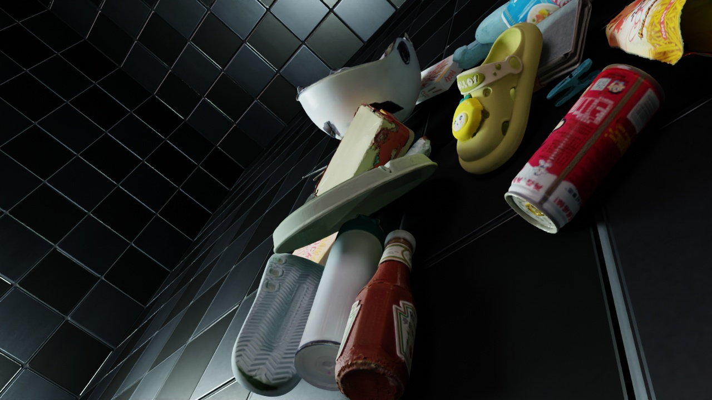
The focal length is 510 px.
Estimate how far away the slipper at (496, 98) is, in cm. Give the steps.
Edge pixels: (508, 28), (479, 174)
Actual span across the view ≈ 16.9 cm
Apparent span = √((508 - 479)² + (174 - 28)²) = 149 px
Depth = focal length × actual span / apparent span = 510 × 16.9 / 149 = 57.8 cm
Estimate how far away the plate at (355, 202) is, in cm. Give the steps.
Edge pixels: (273, 243), (433, 161)
Actual span across the view ≈ 22.6 cm
Apparent span = √((433 - 273)² + (243 - 161)²) = 180 px
Depth = focal length × actual span / apparent span = 510 × 22.6 / 180 = 64.0 cm
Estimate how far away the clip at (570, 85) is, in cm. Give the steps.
Edge pixels: (547, 99), (591, 60)
Actual span across the view ≈ 6.1 cm
Apparent span = √((591 - 547)² + (99 - 60)²) = 59 px
Depth = focal length × actual span / apparent span = 510 × 6.1 / 59 = 52.7 cm
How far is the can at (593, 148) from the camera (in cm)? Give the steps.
Edge pixels: (644, 71), (526, 221)
Actual span across the view ≈ 15.0 cm
Apparent span = √((644 - 526)² + (221 - 71)²) = 191 px
Depth = focal length × actual span / apparent span = 510 × 15.0 / 191 = 40.1 cm
